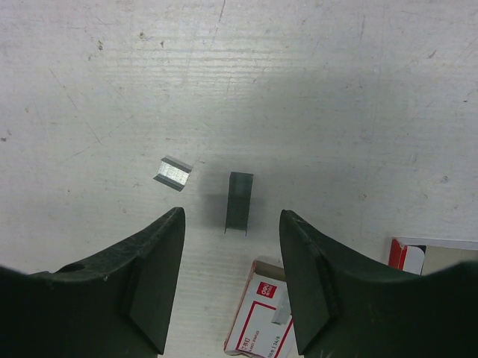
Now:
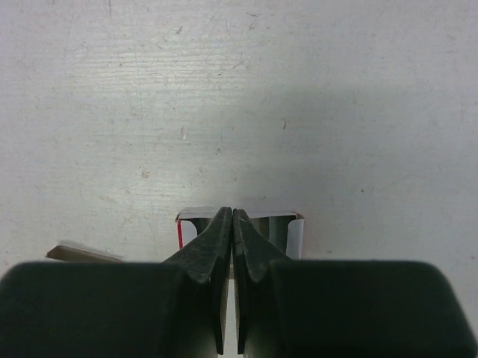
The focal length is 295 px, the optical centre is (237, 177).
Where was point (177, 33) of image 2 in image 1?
[429, 58]
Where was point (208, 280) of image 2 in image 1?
on the gripper
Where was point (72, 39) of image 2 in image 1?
[315, 60]
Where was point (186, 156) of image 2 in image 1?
[409, 182]
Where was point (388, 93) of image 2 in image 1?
out of view
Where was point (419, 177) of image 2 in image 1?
out of view
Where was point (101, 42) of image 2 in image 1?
[344, 64]
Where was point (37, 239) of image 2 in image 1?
[236, 252]
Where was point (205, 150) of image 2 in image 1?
[430, 177]
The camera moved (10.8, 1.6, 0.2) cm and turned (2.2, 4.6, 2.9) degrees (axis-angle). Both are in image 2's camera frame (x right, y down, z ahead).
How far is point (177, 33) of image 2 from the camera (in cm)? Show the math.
Same point in image 1: (429, 58)
Lens distortion: small
Without the rotation = (429, 58) rotated by (-2.2, -4.6, -2.9) degrees = (389, 68)
Parallax in x = 389 - 177 = 212 px
Pixels from centre = 389 - 237 = 152 px
Depth = (focal length * move right - pixels from centre * move ahead) / parallax = (295 * 10.8 - 152 * 0.2) / 212 = (3186 - 30.4) / 212 = 3155.6 / 212 = 14.9 cm
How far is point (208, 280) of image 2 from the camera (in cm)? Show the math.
Same point in image 1: it moves with the camera, so can't triangulate
Depth: about 6.1 cm
